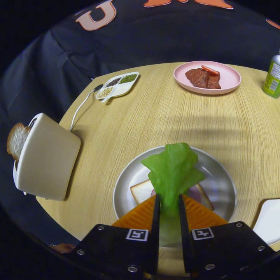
### Given the round grey plate located at <219, 182> and the pink plate located at <226, 83>, return the one closer to the camera.
the round grey plate

### Which has the lower depth value, the surface at <197, 199> or the surface at <187, 52>?
the surface at <197, 199>

### Say how far the pink plate located at <226, 83> is from the round wooden table located at <265, 136>. Use inches.
~8.2 inches

### From this vantage point, how far off is the surface at <237, 102> in inches?
~9.1 inches

### What's the depth of the round wooden table located at <265, 136> in this frame in inches?
~6.5 inches

### Which is further off, the surface at <89, 136> or the surface at <107, 62>?
the surface at <107, 62>

### Estimate the real-world distance between the surface at <197, 199> and the round grey plate located at <219, 182>. Use inches.
~1.8 inches

### What's the camera depth reading for the surface at <185, 88> in inches?
~12.5 inches

